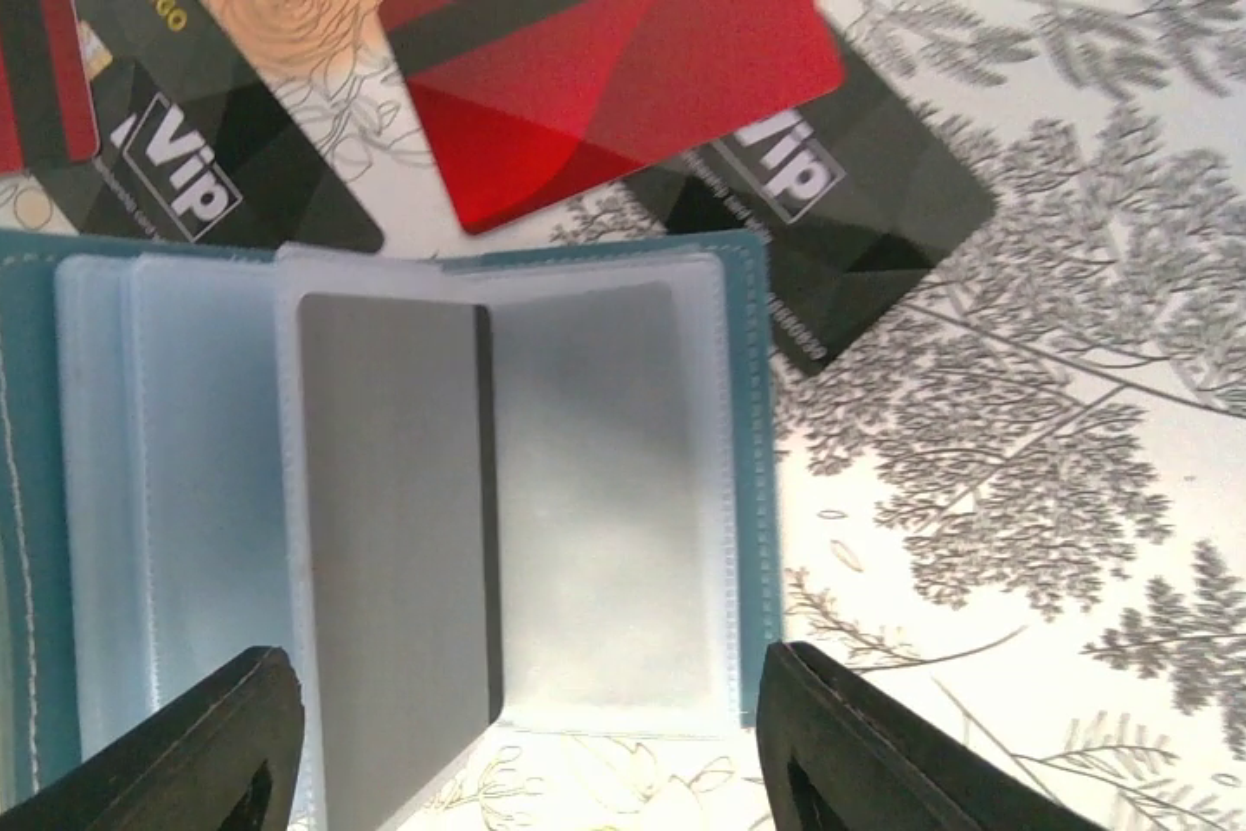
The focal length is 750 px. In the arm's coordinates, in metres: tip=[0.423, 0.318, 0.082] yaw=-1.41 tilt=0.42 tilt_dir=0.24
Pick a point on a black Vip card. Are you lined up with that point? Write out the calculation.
Black Vip card: at (838, 177)
Where the gripper would land: (552, 574)
Error right in the picture ≈ 0.061 m
Error up in the picture ≈ 0.083 m
Picture right, in the arm's axes = (cos(yaw), sin(yaw)) = (cos(-1.41), sin(-1.41)) = (0.160, -0.987)
Picture up, in the arm's axes = (-sin(yaw), cos(yaw)) = (0.987, 0.160)
Move = error right × picture right + error up × picture up = 0.061 × (0.160, -0.987) + 0.083 × (0.987, 0.160) = (0.092, -0.047) m
New position = tip + move = (0.423, 0.318) + (0.092, -0.047) = (0.515, 0.271) m
Distance to move = √(0.092² + (-0.047)²) = 0.103 m
Lined up (within 0.02 m)? 0.103 ≥ 0.02, so no
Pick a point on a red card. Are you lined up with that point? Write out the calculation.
Red card: at (566, 90)
Where the gripper would land: (552, 574)
Error right in the picture ≈ 0.004 m
Error up in the picture ≈ 0.103 m
Picture right, in the arm's axes = (cos(yaw), sin(yaw)) = (cos(-1.41), sin(-1.41)) = (0.160, -0.987)
Picture up, in the arm's axes = (-sin(yaw), cos(yaw)) = (0.987, 0.160)
Move = error right × picture right + error up × picture up = 0.004 × (0.160, -0.987) + 0.103 × (0.987, 0.160) = (0.102, 0.013) m
New position = tip + move = (0.423, 0.318) + (0.102, 0.013) = (0.525, 0.331) m
Distance to move = √(0.102² + 0.013²) = 0.103 m
Lined up (within 0.02 m)? 0.103 ≥ 0.02, so no
